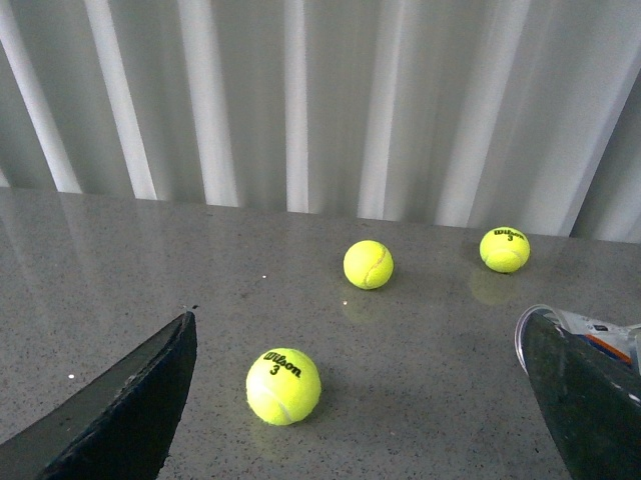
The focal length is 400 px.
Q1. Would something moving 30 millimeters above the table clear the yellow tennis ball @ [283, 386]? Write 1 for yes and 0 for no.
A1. 0

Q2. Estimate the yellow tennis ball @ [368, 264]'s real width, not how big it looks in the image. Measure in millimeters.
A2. To grasp the yellow tennis ball @ [368, 264], the gripper must open about 66 millimeters.

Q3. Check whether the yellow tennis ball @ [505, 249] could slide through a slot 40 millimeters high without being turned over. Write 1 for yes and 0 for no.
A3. 0

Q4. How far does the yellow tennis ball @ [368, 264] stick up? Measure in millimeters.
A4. The yellow tennis ball @ [368, 264] rises 60 millimeters from the table.

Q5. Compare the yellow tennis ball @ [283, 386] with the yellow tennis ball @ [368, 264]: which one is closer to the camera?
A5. Of the yellow tennis ball @ [368, 264] and the yellow tennis ball @ [283, 386], the one nearer the lens is the yellow tennis ball @ [283, 386].

